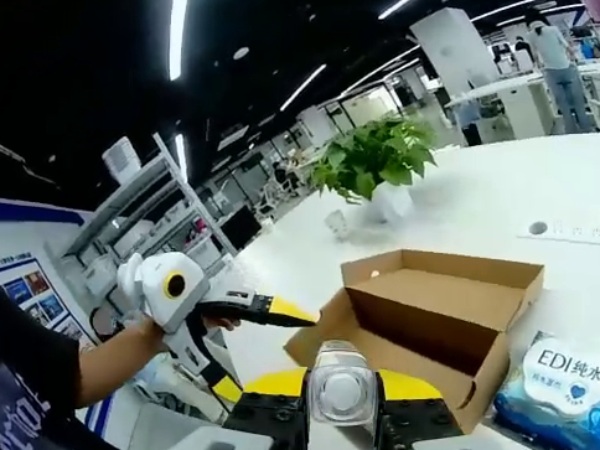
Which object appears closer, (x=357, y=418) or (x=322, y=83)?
(x=357, y=418)

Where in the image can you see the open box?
(435, 303)

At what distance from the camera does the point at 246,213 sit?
117.33 inches

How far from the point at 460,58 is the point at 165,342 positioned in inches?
225.07

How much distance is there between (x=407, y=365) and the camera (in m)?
0.31

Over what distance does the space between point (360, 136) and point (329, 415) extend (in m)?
0.69

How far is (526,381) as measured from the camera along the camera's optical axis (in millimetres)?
137

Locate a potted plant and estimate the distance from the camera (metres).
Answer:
[370,160], 0.672 metres

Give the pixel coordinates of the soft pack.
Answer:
(569, 392)

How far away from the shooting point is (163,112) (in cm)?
308.1

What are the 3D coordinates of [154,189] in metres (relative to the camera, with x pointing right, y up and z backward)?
(-1.772, 0.460, -2.797)

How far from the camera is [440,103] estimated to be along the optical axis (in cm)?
455.0

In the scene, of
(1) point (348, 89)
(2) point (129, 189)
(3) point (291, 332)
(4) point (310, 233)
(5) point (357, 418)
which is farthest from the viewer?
(1) point (348, 89)

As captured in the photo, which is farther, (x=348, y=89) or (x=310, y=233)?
(x=348, y=89)

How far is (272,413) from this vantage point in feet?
0.21

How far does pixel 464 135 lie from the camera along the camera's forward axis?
318.5 cm

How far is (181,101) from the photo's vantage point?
10.396 feet

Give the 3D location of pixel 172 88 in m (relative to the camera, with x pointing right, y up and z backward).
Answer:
(-1.697, 1.759, -2.764)

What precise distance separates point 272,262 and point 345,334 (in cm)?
72.0

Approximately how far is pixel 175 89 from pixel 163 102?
9.32 inches
